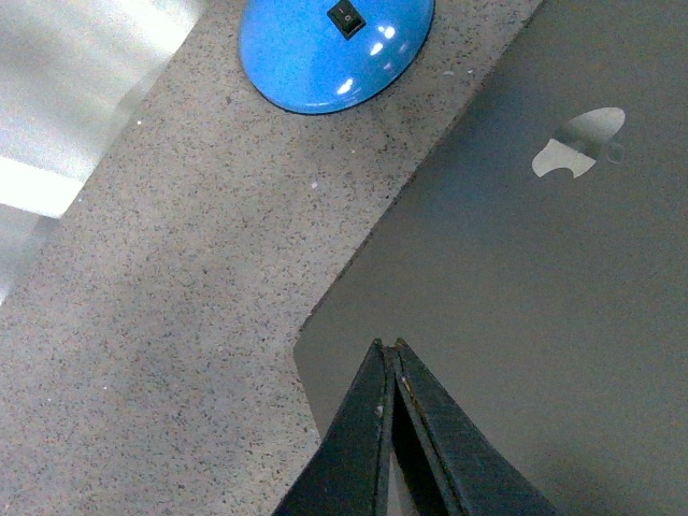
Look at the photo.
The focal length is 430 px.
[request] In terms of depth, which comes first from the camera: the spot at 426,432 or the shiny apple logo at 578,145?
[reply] The spot at 426,432
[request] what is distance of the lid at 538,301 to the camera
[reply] 8.3 inches
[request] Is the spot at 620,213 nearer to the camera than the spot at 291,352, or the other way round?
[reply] The spot at 620,213
